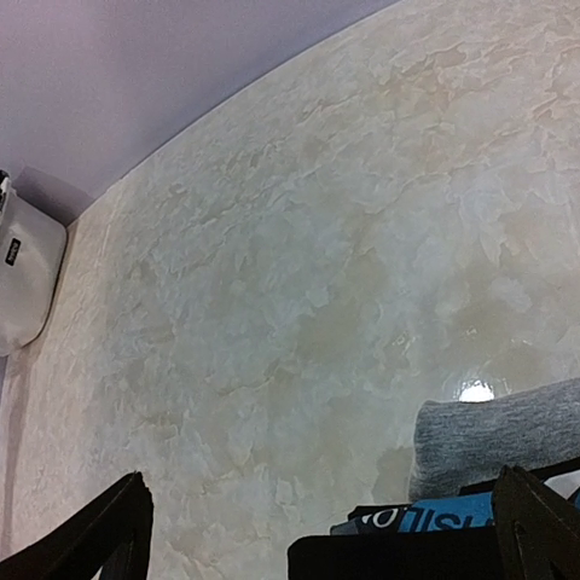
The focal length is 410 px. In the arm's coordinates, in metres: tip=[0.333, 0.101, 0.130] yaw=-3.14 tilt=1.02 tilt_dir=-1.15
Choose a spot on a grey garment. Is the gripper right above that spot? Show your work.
Grey garment: at (562, 422)
Where the gripper would land: (441, 483)
Offset right in the image: about 0.056 m
Offset up in the image: about 0.018 m
Image right, in the arm's axes = (cos(yaw), sin(yaw)) = (cos(-3.14), sin(-3.14)) = (-1.000, -0.002)
Image up, in the arm's axes = (-sin(yaw), cos(yaw)) = (0.002, -1.000)
Move = offset right * image right + offset up * image up = 0.056 * (-1.000, -0.002) + 0.018 * (0.002, -1.000) = (-0.056, -0.018) m
Target = tip + move = (0.333, 0.101) + (-0.056, -0.018) = (0.277, 0.083) m
Distance to move = sqrt((-0.056)^2 + (-0.018)^2) = 0.059 m
Lined up (within 0.02 m)? 0.059 >= 0.02, so no
